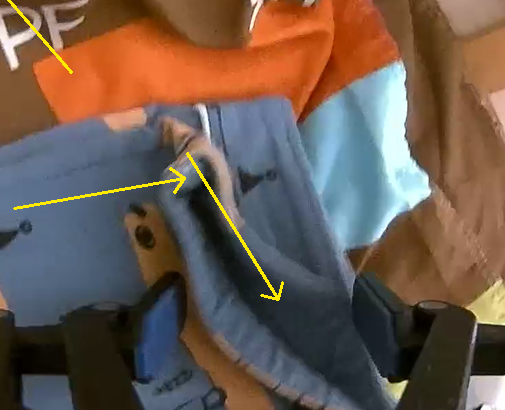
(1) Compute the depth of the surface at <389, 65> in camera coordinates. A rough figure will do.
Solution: 0.19 m
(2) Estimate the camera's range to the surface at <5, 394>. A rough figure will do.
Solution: 0.07 m
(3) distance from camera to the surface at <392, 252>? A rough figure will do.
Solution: 0.22 m
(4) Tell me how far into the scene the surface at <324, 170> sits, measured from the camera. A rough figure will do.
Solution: 0.20 m
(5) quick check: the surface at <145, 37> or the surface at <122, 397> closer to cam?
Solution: The surface at <122, 397>
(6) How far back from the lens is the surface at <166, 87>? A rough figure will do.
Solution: 0.18 m
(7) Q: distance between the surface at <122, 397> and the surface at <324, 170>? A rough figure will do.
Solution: 0.15 m
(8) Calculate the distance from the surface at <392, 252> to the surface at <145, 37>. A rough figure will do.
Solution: 0.14 m
